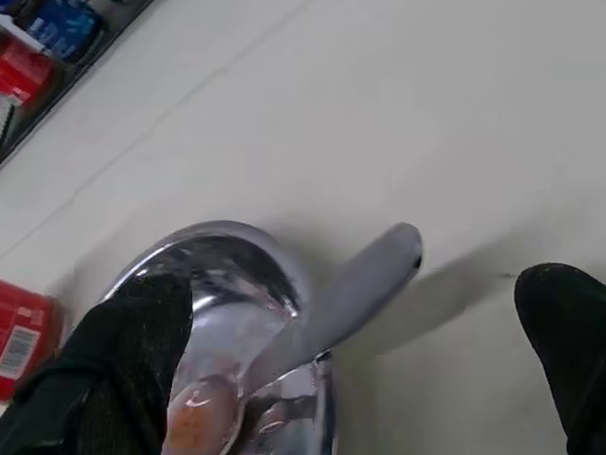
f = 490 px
I'd like the distance from the camera to the point at (x=594, y=335).
1) 7.2cm
2) 3.6cm
3) 28.6cm
4) 14.4cm
1) 7.2cm
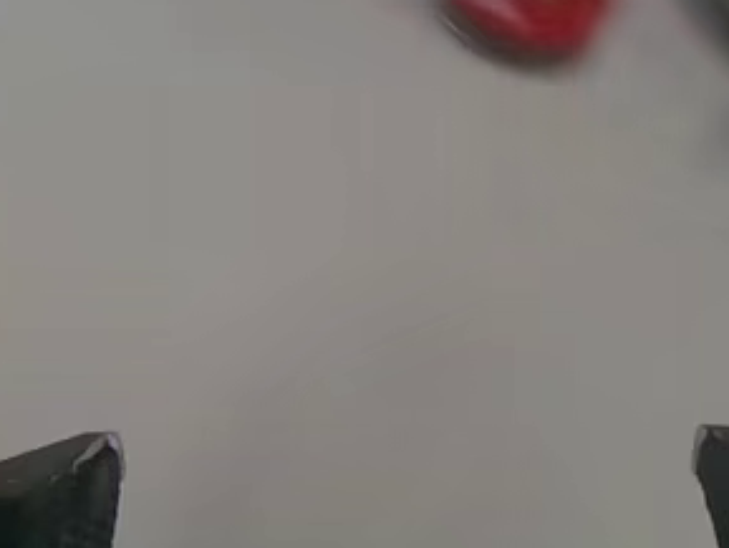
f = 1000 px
I'd like the distance from the camera to the point at (x=578, y=34).
1) 32.6cm
2) 57.0cm
1) 32.6cm
